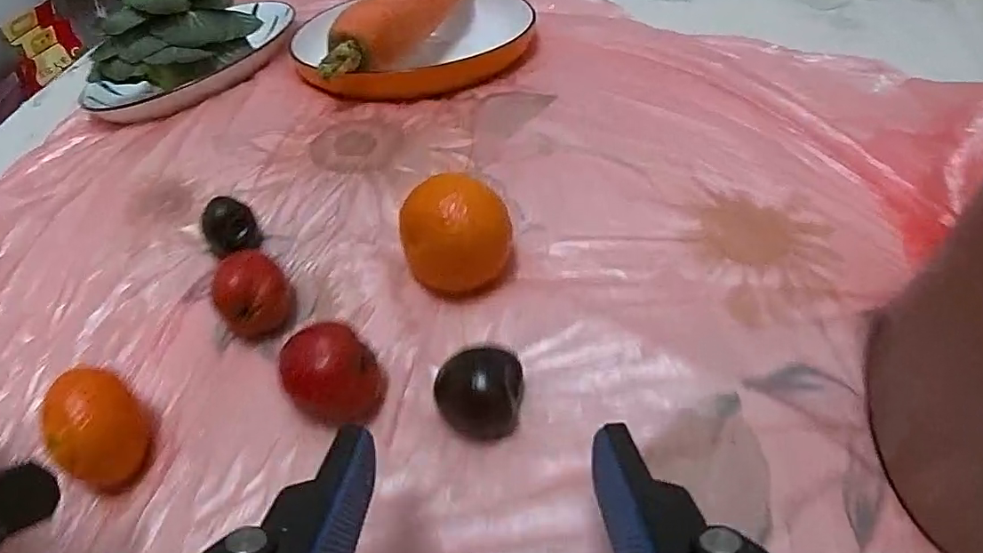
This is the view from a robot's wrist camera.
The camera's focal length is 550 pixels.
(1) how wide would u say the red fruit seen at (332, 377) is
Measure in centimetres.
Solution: 4 cm.
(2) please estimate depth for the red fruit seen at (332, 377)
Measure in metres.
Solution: 0.16 m.
